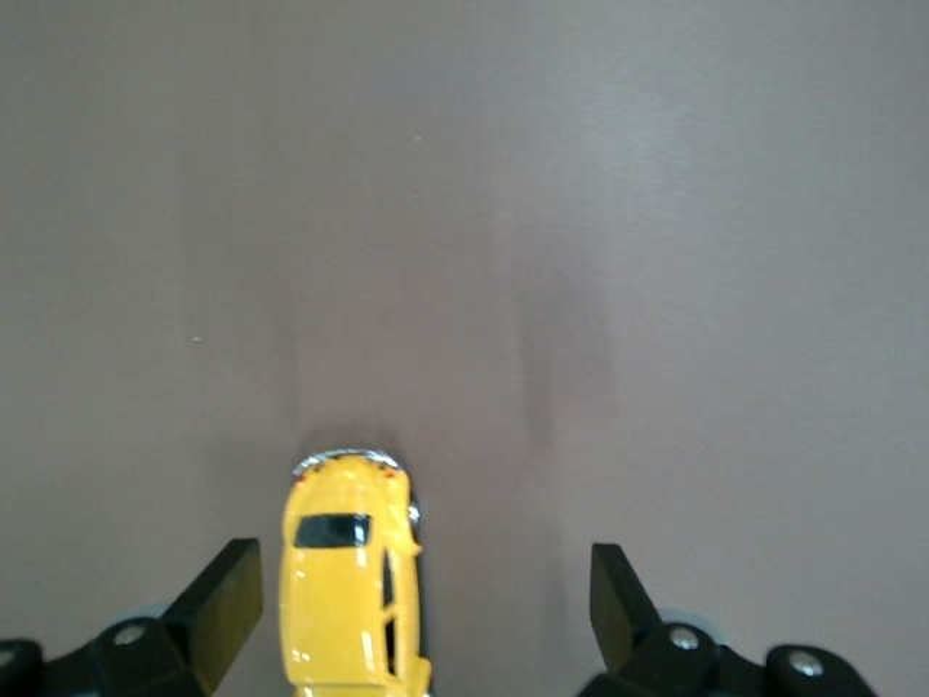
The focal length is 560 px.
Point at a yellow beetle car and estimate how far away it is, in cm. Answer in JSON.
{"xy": [353, 583], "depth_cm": 17.4}
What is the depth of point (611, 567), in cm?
13.2
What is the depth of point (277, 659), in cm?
21.4
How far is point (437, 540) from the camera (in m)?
0.208
